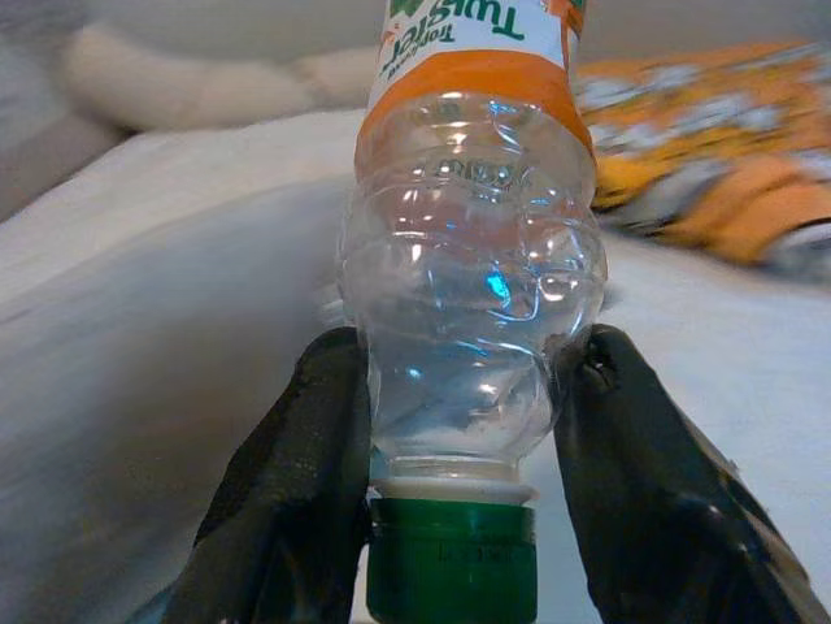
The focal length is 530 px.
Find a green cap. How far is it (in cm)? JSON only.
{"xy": [451, 560], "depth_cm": 7.4}
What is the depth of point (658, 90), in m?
0.922
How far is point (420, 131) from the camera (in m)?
0.100
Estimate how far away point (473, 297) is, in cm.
8.4
